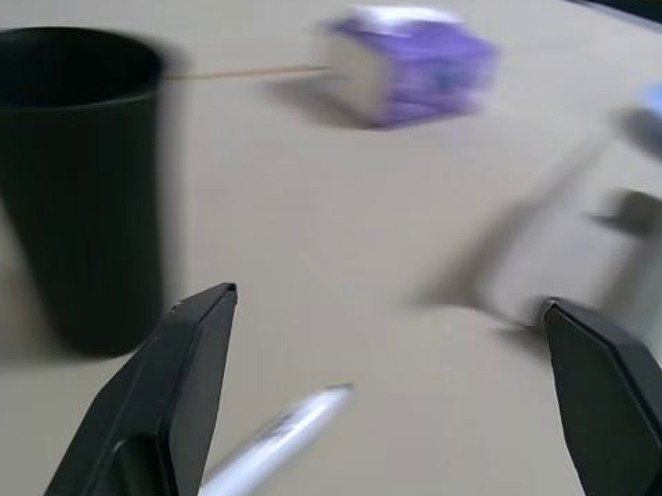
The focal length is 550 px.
Q1. Distance of the spot at (112, 279) from the lens in meters? Answer in JSON.
A1. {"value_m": 0.205}

Q2. Depth to the spot at (448, 178), please. Measure in meters. Answer in JSON.
A2. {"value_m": 0.403}

Q3. Please tell me the depth of the spot at (593, 49) as seen from the camera. Measure in meters. Answer in JSON.
A3. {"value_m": 0.710}

Q4. How far apart are the spot at (313, 330) and the spot at (408, 76) in real space, point to point in meters? Answer in JSON.
A4. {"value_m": 0.252}

Q5. Depth of the spot at (313, 330) from the viewer in meters? Answer in JSON.
A5. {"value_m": 0.266}

Q6. So how far is the spot at (448, 178) from the spot at (112, 279) in meters? Answer in JSON.
A6. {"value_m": 0.267}

Q7. For this image, is the spot at (75, 101) less than 0.13 metres away from the camera? Answer in JSON.
A7. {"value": false}

Q8. What's the z-distance of the spot at (408, 76) from the camera in meters? Answer in JSON.
A8. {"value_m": 0.434}

